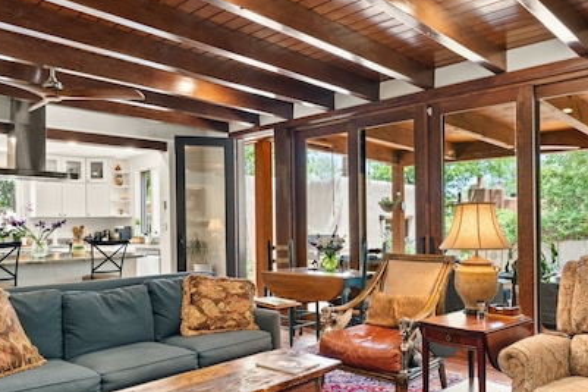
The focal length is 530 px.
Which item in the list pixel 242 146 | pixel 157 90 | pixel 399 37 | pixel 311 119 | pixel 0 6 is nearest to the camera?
pixel 0 6

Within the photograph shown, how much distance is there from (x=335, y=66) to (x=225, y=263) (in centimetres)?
302

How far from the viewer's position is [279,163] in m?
5.87

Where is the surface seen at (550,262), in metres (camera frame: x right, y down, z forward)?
(1.92, 0.50, 3.95)

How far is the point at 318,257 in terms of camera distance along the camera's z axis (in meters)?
5.45

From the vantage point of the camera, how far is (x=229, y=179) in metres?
6.46

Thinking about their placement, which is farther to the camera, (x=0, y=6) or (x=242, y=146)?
(x=242, y=146)

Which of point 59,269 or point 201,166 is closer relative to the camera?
point 59,269

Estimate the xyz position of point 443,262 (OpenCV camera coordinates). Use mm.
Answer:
(984, 438, 3473)

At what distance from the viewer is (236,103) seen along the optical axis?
5.19m

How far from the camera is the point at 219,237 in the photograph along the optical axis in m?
6.52

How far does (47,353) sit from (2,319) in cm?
37

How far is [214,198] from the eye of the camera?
6.50 m

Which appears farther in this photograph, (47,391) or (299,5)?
(299,5)

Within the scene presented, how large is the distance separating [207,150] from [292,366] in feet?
14.3

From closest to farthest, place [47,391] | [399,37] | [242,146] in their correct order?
1. [47,391]
2. [399,37]
3. [242,146]

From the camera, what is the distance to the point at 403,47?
4033mm

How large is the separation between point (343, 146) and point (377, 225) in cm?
89

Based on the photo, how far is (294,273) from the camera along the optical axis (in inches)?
189

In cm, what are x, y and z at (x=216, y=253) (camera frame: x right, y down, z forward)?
(-97, 72, 654)

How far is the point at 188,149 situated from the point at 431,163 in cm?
307

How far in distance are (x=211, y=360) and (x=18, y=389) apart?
1.06 meters

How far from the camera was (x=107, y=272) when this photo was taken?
17.6ft
